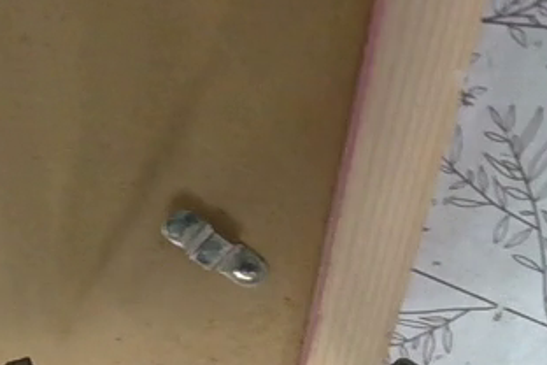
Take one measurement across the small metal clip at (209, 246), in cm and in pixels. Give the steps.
Real span ≈ 2.4 cm
Edges: (167, 219), (262, 281)
Span in pixels = √((262 - 167)² + (281 - 219)²) = 113 px
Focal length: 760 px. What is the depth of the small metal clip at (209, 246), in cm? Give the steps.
Depth = focal length × real span / span in pixels = 760 × 2.4 / 113 = 16.1 cm
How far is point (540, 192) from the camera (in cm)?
15.1
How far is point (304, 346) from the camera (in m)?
0.168
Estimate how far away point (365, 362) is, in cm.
16.1
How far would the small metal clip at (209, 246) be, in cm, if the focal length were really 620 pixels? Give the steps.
Depth = focal length × real span / span in pixels = 620 × 2.4 / 113 = 13.2 cm
